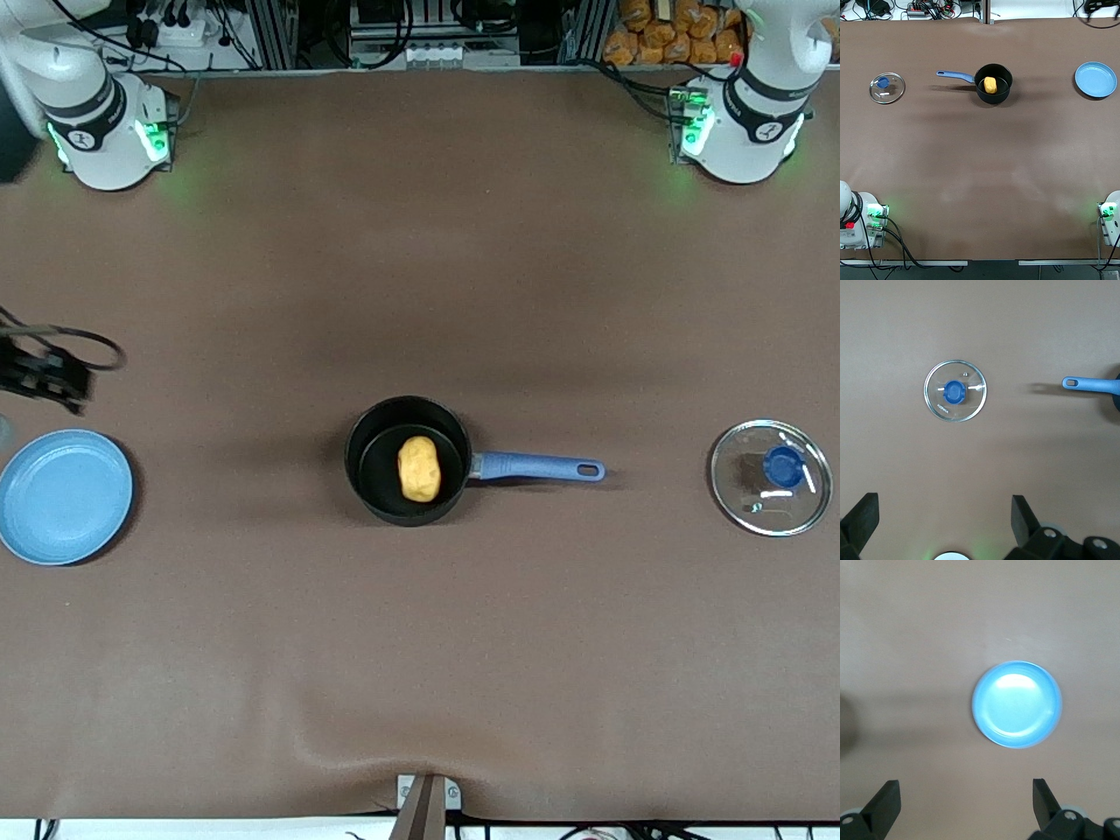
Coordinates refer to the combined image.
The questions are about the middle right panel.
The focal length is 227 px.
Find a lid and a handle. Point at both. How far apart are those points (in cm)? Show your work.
Lid: pixel (955, 391), depth ≈ 57.7 cm
Handle: pixel (1094, 385), depth ≈ 52.6 cm
Offset in the image plane ≈ 32.8 cm
Depth offset = 57.7 - 52.6 = 5.1 cm
Distance = √(offset in the image plane² + depth offset²) = √(32.8² + 5.1²) = 33.2 cm
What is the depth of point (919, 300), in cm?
59.5
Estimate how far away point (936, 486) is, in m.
0.681
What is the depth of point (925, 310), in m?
0.599
